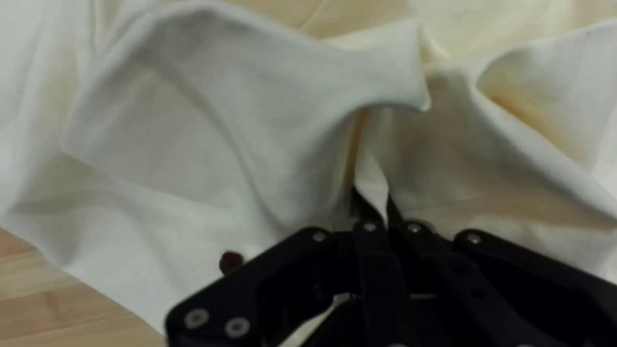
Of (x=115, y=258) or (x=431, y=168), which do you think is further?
(x=115, y=258)

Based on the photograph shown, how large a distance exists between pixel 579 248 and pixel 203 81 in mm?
191

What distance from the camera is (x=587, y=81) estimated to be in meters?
0.153

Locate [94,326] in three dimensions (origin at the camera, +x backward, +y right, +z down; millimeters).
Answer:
(-211, -128, 91)

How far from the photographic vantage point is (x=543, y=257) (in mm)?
110

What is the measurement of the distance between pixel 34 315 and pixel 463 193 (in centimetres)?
25.1

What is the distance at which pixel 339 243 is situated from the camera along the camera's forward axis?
0.123m

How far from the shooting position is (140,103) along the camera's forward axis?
6.56 inches

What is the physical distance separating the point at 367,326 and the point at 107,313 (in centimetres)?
19.4

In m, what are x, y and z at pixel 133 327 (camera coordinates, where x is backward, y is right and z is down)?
(-0.210, -0.104, 0.091)

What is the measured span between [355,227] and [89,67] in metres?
0.142

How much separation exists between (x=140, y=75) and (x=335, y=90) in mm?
89

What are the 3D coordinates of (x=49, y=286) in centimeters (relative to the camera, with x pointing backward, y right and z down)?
(-20.3, -14.9, 6.5)

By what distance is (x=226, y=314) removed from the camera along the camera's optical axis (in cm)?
8.4

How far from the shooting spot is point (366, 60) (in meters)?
0.149

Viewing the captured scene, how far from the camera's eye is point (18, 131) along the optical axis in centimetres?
17.4

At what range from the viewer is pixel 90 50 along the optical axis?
163 mm

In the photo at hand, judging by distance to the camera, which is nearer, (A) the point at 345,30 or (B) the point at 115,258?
(A) the point at 345,30

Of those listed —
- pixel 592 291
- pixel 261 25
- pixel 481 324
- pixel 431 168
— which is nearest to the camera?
pixel 481 324

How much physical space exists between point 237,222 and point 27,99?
115 millimetres

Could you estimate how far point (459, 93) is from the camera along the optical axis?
0.151m

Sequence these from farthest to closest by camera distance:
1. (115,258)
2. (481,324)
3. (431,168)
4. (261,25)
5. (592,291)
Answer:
(115,258) → (431,168) → (261,25) → (592,291) → (481,324)

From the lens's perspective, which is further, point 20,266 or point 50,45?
point 20,266
